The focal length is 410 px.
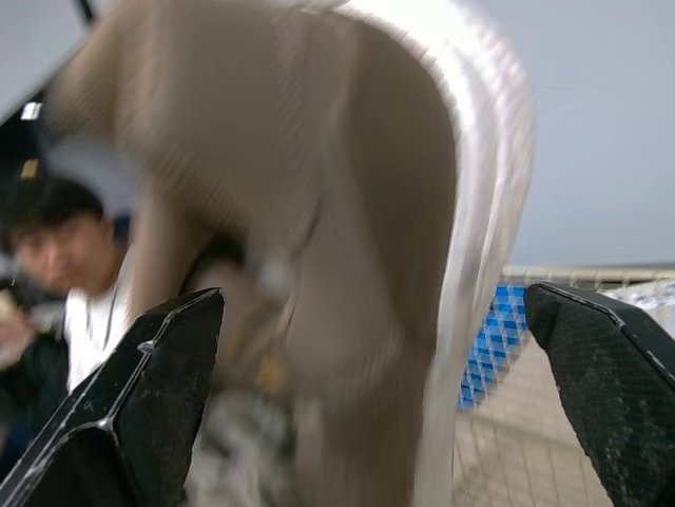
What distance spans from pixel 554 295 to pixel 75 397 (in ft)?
0.319

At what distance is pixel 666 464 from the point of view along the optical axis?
0.062 m

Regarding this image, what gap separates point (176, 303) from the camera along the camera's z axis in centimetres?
8.6

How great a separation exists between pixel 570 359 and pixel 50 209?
97.2cm

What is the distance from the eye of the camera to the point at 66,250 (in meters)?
0.847

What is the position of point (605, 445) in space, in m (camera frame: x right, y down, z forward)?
(0.050, 0.035, 0.075)

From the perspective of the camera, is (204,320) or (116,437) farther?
(204,320)

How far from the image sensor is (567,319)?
8.7 cm

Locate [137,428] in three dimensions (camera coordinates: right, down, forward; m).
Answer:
(-0.031, 0.026, 0.063)

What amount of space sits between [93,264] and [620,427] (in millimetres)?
991

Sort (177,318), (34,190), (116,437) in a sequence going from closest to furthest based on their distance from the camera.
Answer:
(116,437)
(177,318)
(34,190)

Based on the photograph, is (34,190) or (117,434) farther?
(34,190)

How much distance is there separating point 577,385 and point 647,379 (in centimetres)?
2.0

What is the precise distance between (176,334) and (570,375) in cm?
8.1

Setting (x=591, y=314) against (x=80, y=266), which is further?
(x=80, y=266)

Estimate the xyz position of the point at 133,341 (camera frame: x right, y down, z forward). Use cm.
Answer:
(-3.6, 1.5, 7.2)

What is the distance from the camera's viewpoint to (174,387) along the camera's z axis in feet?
0.245

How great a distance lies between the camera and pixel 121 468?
6.0 cm

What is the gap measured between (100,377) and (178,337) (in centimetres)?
1.6

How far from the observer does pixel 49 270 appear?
2.763 feet

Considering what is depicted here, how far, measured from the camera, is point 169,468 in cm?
7.1

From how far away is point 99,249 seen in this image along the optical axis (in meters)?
0.877

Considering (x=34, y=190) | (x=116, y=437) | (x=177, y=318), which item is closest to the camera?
(x=116, y=437)
